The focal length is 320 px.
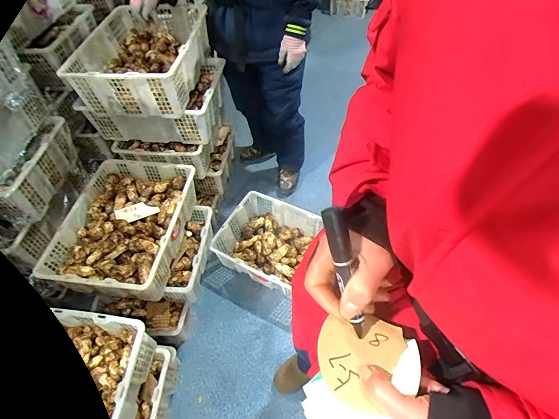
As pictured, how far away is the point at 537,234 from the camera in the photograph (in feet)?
0.383

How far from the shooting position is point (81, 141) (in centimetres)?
126.6

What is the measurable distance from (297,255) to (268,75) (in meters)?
0.723

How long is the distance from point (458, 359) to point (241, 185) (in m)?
1.432

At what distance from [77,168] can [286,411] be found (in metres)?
1.107

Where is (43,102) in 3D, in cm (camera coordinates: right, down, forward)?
(-74.3, -33.7, 102.3)

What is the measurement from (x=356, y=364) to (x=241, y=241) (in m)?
1.126

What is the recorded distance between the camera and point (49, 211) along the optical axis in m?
1.058

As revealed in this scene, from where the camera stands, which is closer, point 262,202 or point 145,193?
point 145,193

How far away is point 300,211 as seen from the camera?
1.371 meters

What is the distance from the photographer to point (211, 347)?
1.208 metres

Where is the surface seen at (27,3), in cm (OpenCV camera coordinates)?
(-79.9, -65.6, 102.9)

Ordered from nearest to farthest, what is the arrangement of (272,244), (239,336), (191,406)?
(191,406), (239,336), (272,244)

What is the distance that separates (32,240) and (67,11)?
79.8 cm

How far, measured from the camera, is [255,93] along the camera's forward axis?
4.736 ft

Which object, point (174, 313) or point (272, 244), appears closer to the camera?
point (174, 313)

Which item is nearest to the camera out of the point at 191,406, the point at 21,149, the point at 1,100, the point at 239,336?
the point at 1,100

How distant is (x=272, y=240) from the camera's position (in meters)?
1.368

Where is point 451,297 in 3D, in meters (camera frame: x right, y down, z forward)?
(0.102, 0.052, 0.192)

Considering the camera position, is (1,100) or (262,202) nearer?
(1,100)

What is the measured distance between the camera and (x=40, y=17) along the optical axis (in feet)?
3.692

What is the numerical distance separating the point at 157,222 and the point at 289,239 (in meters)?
0.568

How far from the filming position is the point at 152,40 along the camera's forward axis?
112.2 centimetres
